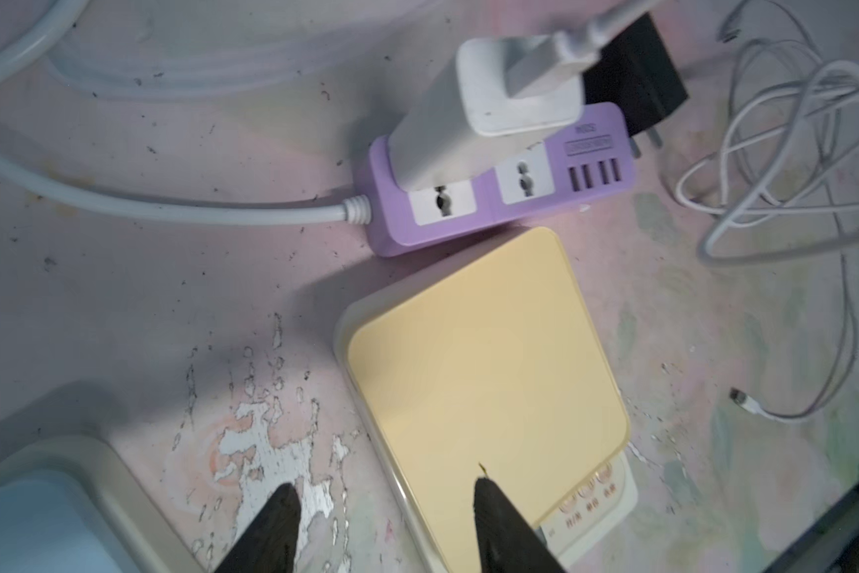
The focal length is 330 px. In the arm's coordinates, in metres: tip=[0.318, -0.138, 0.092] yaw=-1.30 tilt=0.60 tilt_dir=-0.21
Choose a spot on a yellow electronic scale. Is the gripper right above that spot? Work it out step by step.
Yellow electronic scale: at (481, 360)
Where the gripper would land: (338, 411)
Gap right in the picture ≈ 0.062 m
Gap up in the picture ≈ 0.025 m
Picture right, in the arm's axes = (cos(yaw), sin(yaw)) = (cos(-1.30), sin(-1.30)) = (0.267, -0.964)
Picture up, in the arm's axes = (-sin(yaw), cos(yaw)) = (0.964, 0.267)
Move = gap right × picture right + gap up × picture up = 0.062 × (0.267, -0.964) + 0.025 × (0.964, 0.267) = (0.041, -0.053) m
Goal = tip + move = (0.318, -0.138) + (0.041, -0.053) = (0.359, -0.191) m
Length of the move = √(0.041² + (-0.053)²) = 0.067 m
Lined up (within 0.02 m)? 0.067 ≥ 0.02, so no
